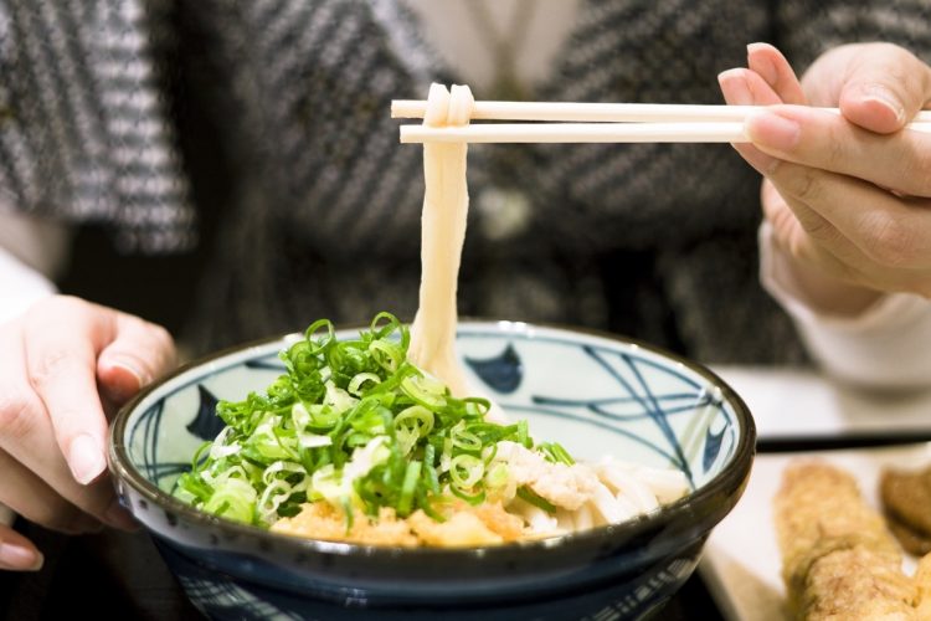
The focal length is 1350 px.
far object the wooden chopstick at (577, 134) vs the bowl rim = wooden chopstick
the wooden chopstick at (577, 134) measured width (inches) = 0.2
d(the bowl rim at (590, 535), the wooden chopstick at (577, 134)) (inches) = 5.4
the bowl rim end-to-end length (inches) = 7.0
